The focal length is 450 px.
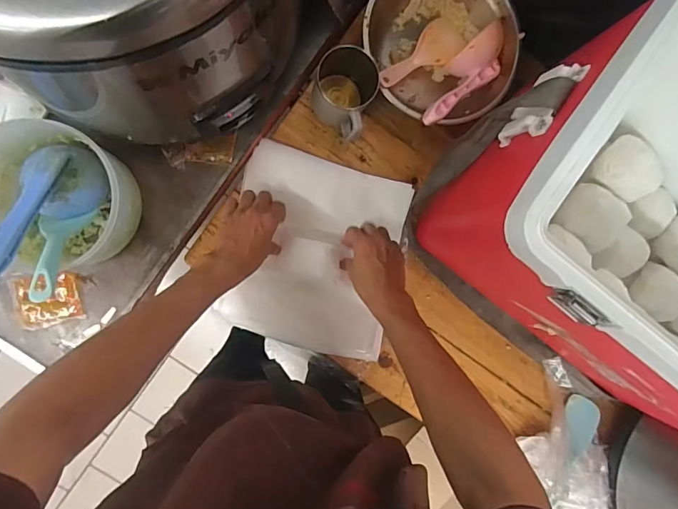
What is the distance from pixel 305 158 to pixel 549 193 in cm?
39.3

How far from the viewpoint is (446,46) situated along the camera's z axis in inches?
27.09

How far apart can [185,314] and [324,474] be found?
226mm

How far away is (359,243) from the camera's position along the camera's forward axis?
61.6 cm

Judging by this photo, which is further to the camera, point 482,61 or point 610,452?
point 610,452

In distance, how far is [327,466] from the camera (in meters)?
0.43

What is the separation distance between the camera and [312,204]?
70.1 centimetres

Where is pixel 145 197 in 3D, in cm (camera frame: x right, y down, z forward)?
(-26.2, -7.8, 60.9)

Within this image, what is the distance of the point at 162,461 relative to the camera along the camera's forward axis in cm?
37.8

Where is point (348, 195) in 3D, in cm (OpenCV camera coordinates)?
(1.4, -9.0, 69.6)

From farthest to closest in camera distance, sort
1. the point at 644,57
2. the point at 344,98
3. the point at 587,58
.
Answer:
1. the point at 344,98
2. the point at 587,58
3. the point at 644,57

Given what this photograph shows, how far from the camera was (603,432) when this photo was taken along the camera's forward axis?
77.4 centimetres

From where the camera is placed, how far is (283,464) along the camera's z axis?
38.8cm

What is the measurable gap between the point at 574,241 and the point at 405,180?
26.1 cm

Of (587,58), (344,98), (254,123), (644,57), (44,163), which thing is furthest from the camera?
(344,98)

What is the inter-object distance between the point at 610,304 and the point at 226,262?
0.41 metres

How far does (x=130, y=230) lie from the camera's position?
1.885ft

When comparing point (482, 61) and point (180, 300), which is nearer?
point (180, 300)

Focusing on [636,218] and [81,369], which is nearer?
[81,369]

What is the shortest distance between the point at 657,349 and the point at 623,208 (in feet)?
0.83

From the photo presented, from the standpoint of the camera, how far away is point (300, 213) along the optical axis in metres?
0.70

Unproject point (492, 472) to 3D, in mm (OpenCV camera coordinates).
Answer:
(131, 187, 389)

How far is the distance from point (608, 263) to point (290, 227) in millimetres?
451
